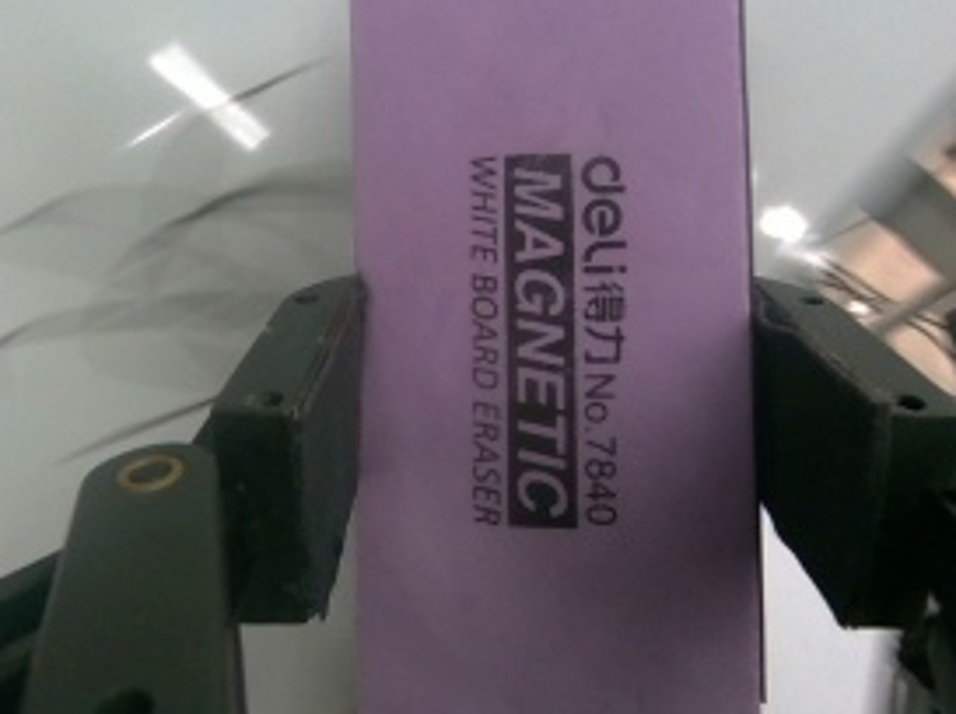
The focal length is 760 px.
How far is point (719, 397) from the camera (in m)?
0.085
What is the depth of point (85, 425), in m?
0.134
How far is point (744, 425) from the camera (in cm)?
8.5
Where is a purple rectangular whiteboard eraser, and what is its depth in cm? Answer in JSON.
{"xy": [558, 505], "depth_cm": 8.8}
